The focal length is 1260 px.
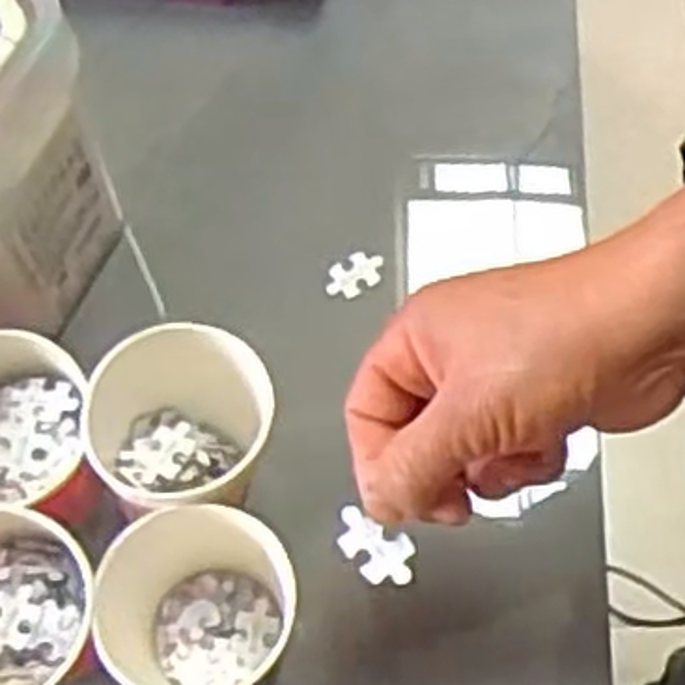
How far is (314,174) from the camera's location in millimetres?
616

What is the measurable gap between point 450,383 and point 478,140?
10.36 inches

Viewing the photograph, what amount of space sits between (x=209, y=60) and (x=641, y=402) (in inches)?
13.54

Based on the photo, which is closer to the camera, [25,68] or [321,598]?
[25,68]

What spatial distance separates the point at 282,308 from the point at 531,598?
175 millimetres

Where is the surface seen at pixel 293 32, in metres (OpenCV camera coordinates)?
(-0.024, -0.158, 0.646)

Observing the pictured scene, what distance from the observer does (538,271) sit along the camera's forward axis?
0.379 metres

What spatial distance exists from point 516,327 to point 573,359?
0.79 inches

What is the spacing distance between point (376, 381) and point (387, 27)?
0.285 metres

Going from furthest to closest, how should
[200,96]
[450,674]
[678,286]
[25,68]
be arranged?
[200,96] → [450,674] → [25,68] → [678,286]

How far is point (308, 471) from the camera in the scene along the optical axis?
21.89 inches

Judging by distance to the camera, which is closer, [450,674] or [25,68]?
[25,68]

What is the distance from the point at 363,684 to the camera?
0.534 metres

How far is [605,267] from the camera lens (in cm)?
36.6

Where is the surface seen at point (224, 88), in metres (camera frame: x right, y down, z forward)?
(-0.058, -0.127, 0.636)

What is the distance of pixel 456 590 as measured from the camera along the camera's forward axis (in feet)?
1.787

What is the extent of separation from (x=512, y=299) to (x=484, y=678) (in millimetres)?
221

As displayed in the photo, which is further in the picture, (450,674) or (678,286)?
(450,674)

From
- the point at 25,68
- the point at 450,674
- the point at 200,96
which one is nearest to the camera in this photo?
the point at 25,68

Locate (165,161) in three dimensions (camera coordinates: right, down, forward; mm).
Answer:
(-85, -88, 619)

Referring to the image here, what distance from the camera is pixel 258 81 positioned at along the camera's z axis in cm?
63.7

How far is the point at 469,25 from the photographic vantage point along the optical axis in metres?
0.645

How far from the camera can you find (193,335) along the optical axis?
0.502 metres
